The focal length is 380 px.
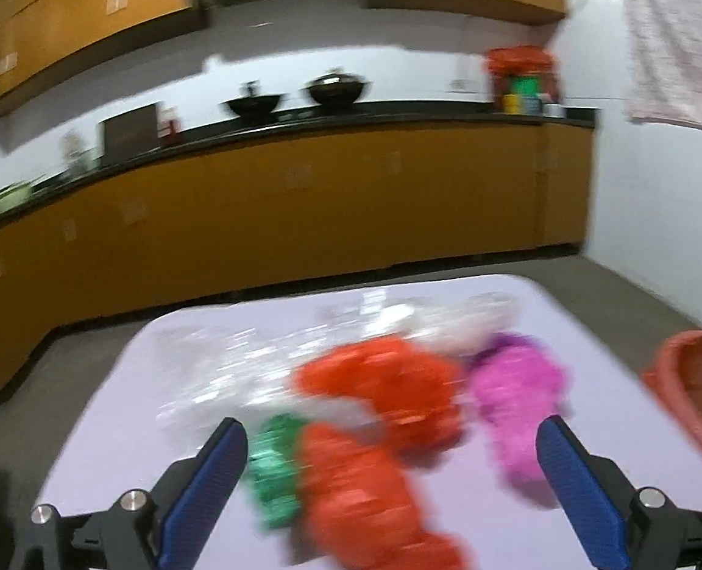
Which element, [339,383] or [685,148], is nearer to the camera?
[339,383]

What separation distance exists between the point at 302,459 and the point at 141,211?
1.611 meters

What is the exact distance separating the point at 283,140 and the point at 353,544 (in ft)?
4.964

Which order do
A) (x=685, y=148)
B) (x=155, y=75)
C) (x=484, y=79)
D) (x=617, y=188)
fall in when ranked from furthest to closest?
1. (x=484, y=79)
2. (x=155, y=75)
3. (x=617, y=188)
4. (x=685, y=148)

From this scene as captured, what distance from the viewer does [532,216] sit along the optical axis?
1.716 m

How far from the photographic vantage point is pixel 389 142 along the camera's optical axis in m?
1.506

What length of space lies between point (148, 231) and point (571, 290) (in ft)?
6.274

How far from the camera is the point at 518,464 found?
0.173 meters

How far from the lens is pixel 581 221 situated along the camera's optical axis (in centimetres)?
175.2

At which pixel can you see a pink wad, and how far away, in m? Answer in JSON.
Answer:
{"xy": [514, 405], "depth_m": 0.199}

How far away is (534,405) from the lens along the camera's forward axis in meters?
0.194

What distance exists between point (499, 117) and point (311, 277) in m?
1.145

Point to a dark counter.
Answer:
(400,112)

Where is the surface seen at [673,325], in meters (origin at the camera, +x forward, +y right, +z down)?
(1.111, 1.314, 0.132)

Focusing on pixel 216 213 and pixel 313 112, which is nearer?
pixel 216 213

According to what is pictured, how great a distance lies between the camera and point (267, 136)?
1431 millimetres

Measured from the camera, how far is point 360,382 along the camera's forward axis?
0.215 metres

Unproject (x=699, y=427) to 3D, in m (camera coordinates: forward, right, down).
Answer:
(0.181, 0.272, 0.105)

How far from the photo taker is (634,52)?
109.2 centimetres
